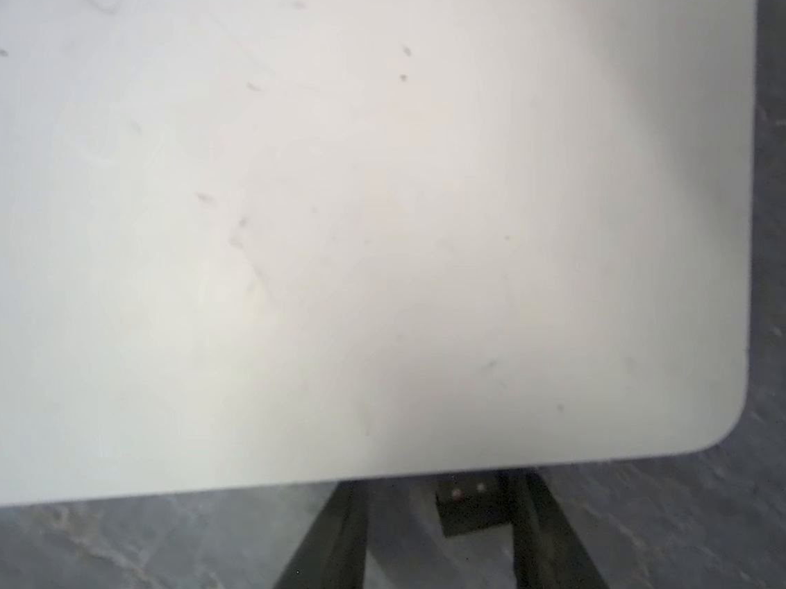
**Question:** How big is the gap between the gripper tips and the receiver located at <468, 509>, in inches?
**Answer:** 0.3 inches

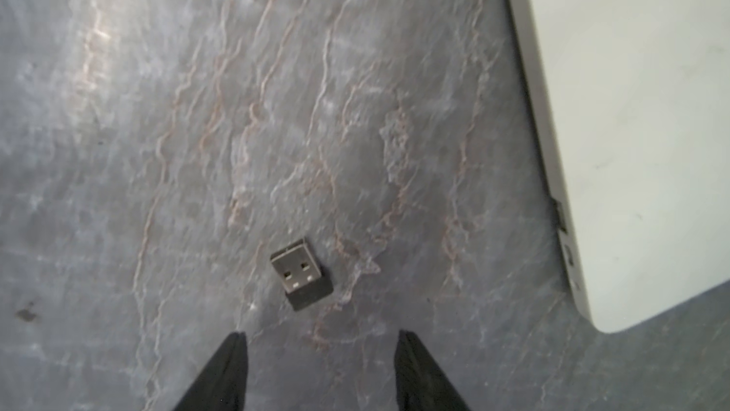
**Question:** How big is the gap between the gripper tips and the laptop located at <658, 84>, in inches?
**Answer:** 4.5 inches

